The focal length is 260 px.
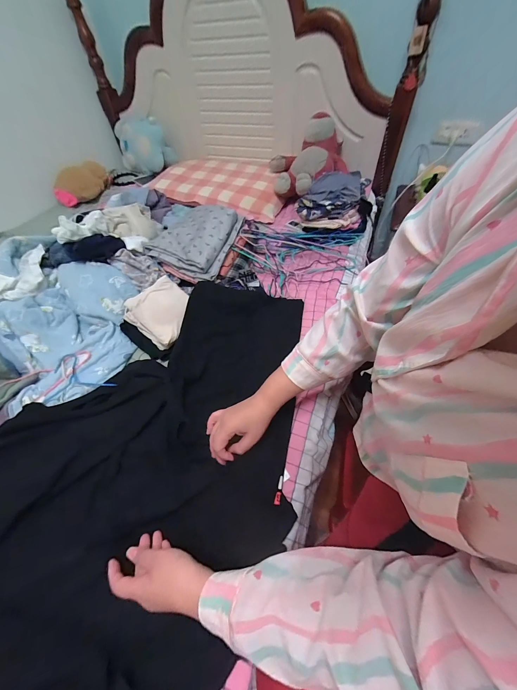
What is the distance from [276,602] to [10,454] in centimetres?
57.3

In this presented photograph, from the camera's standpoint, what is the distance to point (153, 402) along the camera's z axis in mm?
601

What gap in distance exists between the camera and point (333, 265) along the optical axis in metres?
0.885

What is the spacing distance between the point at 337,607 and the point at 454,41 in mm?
1487

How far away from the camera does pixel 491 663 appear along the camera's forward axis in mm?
171

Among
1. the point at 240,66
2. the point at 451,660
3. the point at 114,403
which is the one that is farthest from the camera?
the point at 240,66

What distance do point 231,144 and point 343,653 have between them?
1724mm

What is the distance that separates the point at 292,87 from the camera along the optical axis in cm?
105.4

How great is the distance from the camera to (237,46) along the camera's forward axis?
3.162 ft

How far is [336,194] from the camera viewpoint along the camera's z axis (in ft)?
2.918

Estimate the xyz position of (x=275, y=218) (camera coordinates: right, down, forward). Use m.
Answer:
(0.071, -0.535, 1.111)

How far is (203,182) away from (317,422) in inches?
48.50

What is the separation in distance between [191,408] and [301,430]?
0.831ft

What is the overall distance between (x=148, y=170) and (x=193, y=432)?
157.7 centimetres

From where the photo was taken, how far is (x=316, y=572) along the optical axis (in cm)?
30.6

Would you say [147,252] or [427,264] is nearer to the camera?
[427,264]

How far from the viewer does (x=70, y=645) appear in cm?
35.6

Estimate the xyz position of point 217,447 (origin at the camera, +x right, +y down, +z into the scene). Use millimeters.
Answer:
(-72, 181, 465)

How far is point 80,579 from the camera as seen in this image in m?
0.404

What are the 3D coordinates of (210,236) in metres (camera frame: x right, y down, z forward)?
(-0.150, -0.340, 0.827)

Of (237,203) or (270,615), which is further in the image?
(237,203)

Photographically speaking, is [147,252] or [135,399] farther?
[147,252]

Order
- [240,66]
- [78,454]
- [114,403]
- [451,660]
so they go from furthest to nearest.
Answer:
[240,66] > [114,403] > [78,454] > [451,660]
